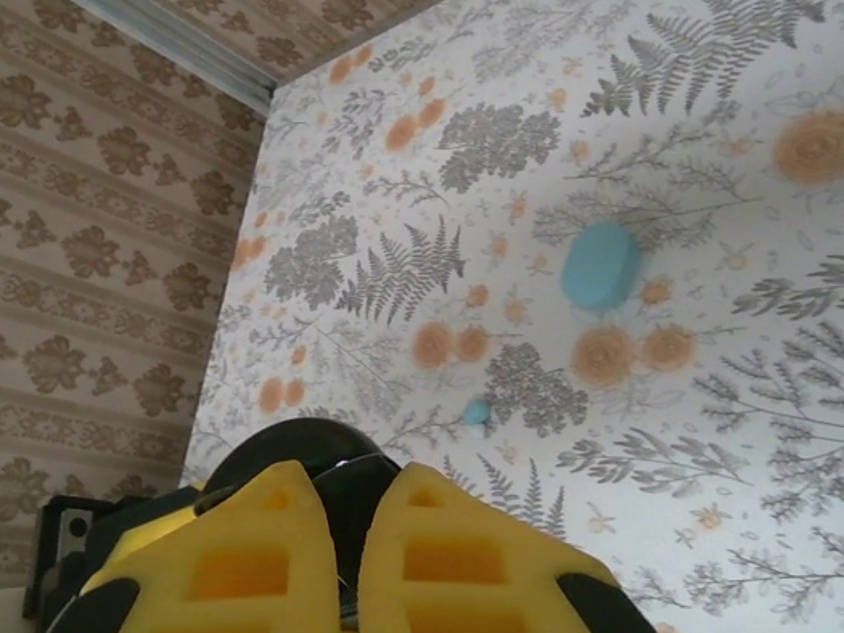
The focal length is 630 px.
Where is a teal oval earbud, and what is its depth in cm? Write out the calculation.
Location: (602, 267)
Opposite edges: (587, 310), (616, 223)
Size in the image = √((616 − 587)² + (310 − 223)²) = 92 px
Actual size ≈ 6.0 cm
Depth = focal length × actual size ÷ size in the image = 630 × 6.0 ÷ 92 = 41.1 cm
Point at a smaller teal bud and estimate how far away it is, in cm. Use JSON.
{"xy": [476, 410], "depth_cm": 46.1}
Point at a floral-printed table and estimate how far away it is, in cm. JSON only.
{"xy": [721, 410], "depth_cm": 35.0}
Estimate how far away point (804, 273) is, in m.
0.341
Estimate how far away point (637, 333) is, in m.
0.400
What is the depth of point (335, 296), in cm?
64.1
